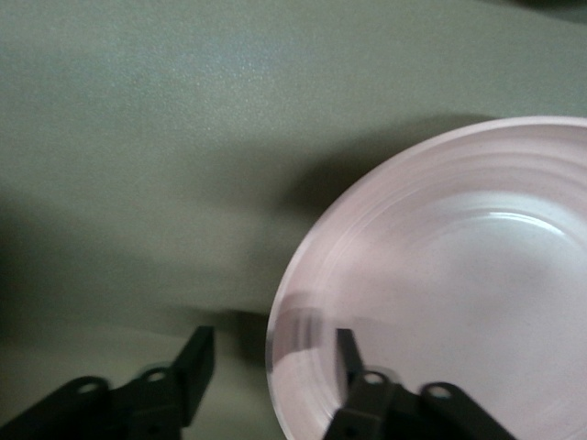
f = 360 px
Operator: sideways move needed to align with the pink plate seen at <459, 275> (inches)? No need to be exact. Return JSON. Positive means right.
Robot: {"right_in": 3}
